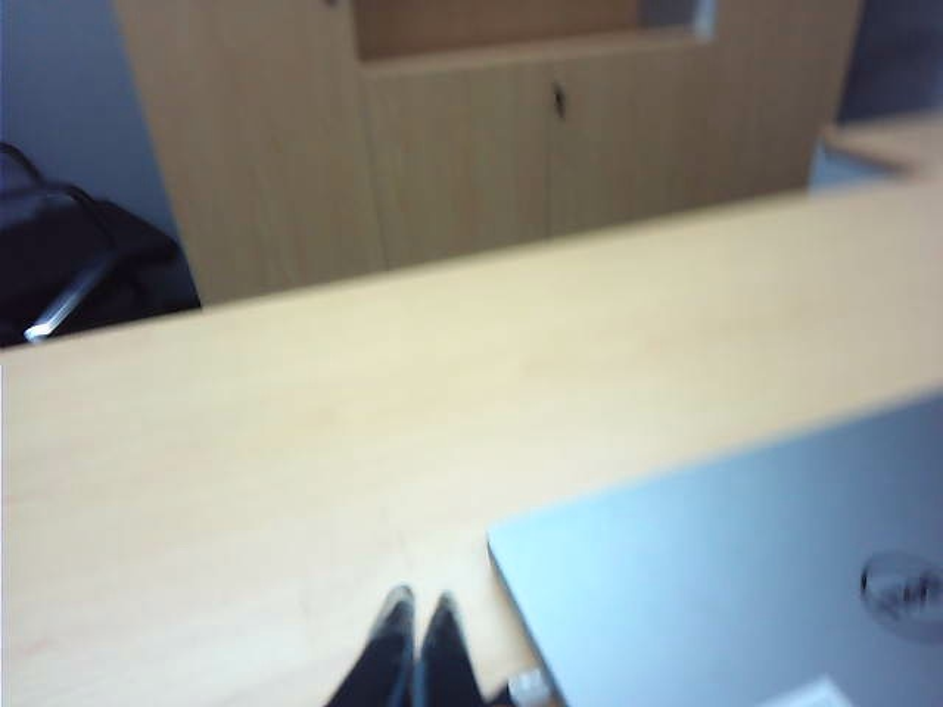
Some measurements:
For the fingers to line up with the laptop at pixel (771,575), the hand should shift 14.1 cm to the right.
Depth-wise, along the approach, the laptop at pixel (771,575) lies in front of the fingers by 16.0 cm.
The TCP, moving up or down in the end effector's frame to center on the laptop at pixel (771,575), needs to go 16.1 cm down.
